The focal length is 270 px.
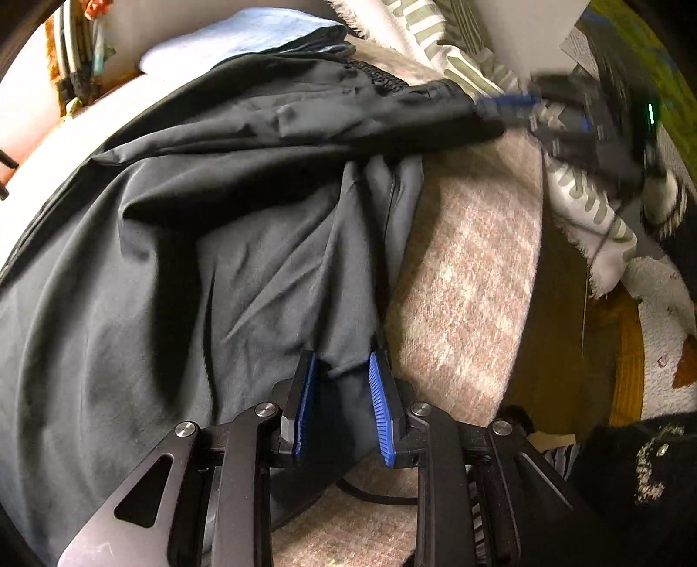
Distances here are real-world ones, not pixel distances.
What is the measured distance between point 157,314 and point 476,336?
187mm

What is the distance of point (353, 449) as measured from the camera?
10.7 centimetres

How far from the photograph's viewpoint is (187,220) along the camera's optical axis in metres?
0.134

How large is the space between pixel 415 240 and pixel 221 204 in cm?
12.5

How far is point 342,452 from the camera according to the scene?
10.6cm

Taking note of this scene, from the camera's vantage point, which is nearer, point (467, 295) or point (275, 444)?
point (275, 444)

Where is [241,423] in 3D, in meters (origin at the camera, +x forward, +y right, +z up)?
(0.068, -0.031, -0.039)

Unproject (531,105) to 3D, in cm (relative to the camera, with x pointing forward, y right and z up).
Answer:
(12.8, 13.9, 13.8)

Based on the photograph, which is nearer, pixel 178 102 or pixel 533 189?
pixel 178 102

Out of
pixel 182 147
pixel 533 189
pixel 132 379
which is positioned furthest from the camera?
pixel 533 189

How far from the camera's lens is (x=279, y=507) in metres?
0.088

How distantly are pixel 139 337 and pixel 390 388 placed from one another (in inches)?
4.83

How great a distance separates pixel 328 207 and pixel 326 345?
0.080 metres

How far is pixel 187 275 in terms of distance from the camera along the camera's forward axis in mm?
130

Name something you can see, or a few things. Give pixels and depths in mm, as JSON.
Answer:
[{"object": "beige-grey fuzzy fabric", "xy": [471, 279], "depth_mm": 172}]

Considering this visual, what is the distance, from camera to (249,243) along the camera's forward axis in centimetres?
14.3

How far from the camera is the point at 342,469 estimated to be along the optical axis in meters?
0.103

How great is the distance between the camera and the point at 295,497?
3.60 inches
